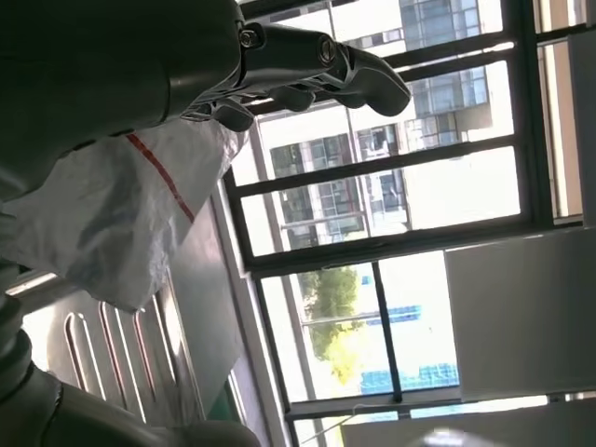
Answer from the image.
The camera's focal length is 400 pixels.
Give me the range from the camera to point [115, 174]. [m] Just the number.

0.201

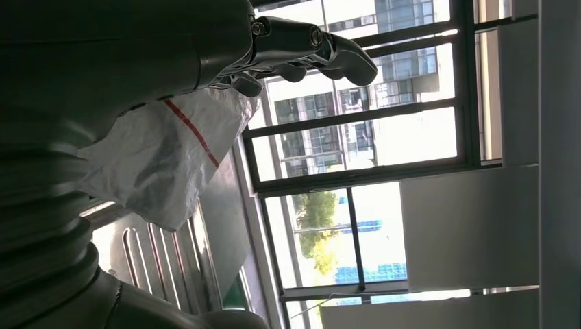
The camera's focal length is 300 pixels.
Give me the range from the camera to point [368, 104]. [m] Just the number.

3.106

